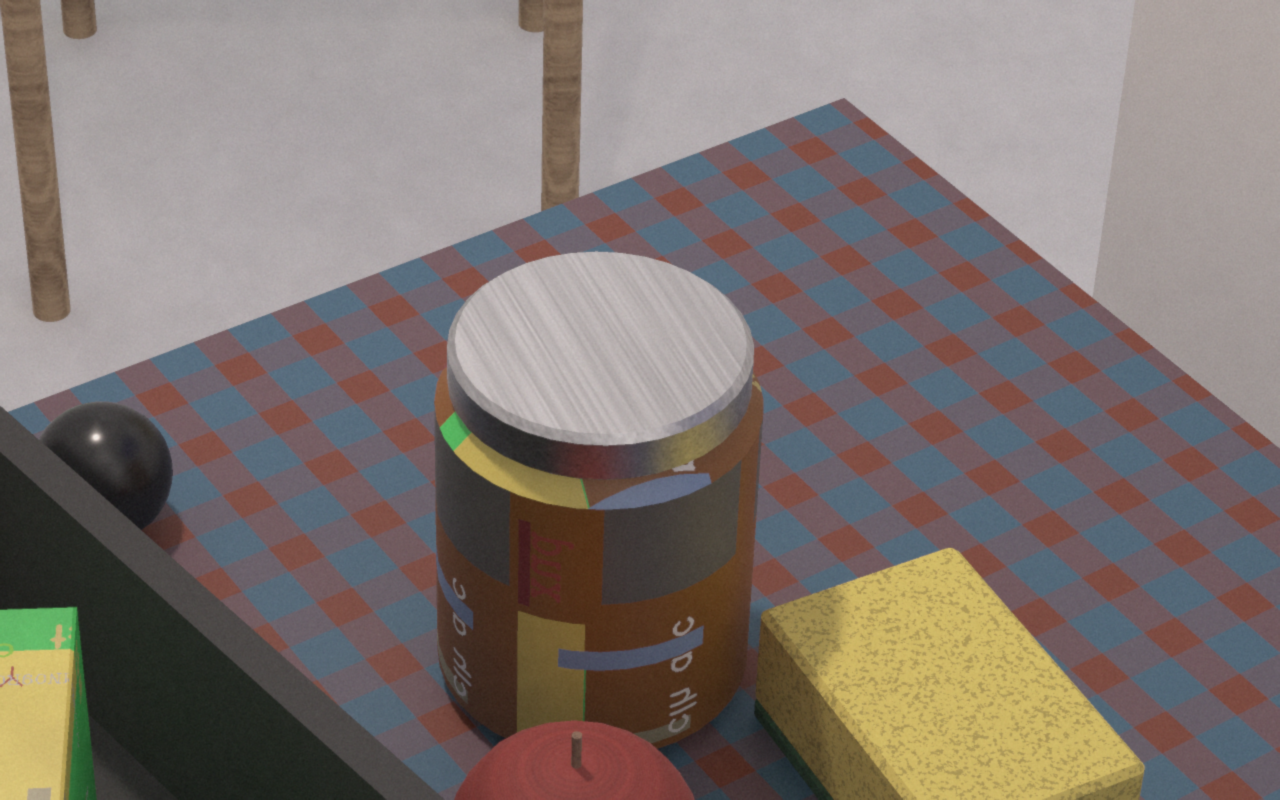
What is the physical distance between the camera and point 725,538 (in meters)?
0.87

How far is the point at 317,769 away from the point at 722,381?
14.0cm

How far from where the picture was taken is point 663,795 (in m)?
0.82

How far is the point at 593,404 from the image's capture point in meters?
0.84

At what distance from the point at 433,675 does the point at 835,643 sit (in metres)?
0.12

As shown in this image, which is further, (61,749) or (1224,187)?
(1224,187)

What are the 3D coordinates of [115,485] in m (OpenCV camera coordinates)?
(-0.145, 0.024, 0.942)

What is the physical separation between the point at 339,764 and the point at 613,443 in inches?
4.10

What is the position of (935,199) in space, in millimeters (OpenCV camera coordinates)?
(96, -65, 1106)

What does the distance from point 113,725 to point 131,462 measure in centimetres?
8.2

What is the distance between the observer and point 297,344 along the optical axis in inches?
40.90

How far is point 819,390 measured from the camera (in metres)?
1.03

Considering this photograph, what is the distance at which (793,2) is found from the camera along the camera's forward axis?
2.91 metres

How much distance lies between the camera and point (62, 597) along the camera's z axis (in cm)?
89.0

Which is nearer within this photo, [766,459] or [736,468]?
[736,468]

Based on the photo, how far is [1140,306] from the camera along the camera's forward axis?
4.242 ft

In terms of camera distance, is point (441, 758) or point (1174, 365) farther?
point (1174, 365)
